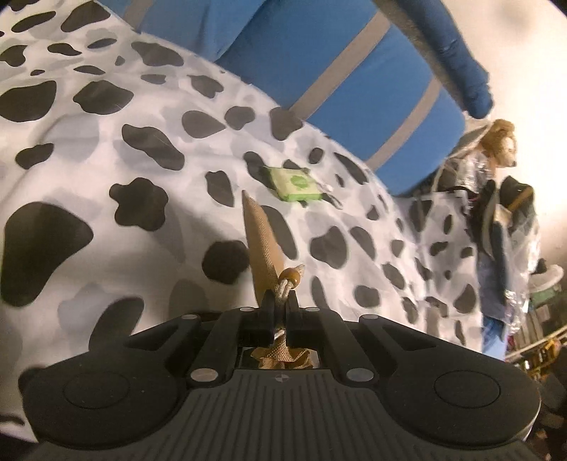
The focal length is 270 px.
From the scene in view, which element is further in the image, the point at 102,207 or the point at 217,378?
the point at 102,207

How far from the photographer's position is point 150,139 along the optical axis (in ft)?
0.850

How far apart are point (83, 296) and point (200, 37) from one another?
0.451 m

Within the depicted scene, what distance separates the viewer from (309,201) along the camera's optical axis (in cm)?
42.3

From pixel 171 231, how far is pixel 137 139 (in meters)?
0.119

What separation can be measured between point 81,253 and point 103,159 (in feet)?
0.339

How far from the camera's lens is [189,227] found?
247 millimetres

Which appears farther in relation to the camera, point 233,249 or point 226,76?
point 226,76

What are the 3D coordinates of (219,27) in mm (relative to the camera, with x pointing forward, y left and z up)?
(357, 112, 376)

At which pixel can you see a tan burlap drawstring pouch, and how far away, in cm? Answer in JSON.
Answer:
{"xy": [264, 248], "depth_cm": 16.5}

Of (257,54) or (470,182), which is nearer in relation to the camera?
(257,54)

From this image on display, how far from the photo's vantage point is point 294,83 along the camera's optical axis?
0.453 metres

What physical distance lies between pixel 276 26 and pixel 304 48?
69 mm

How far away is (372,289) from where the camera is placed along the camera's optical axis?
0.385 meters

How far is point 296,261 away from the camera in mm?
324

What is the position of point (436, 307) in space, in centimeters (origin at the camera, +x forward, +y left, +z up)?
(51.7, -36.0, -16.5)

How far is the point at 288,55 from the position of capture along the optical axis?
1.362 feet

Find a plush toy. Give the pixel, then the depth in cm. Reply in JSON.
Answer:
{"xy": [499, 145], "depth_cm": 72.5}

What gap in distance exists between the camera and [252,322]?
10.2 cm
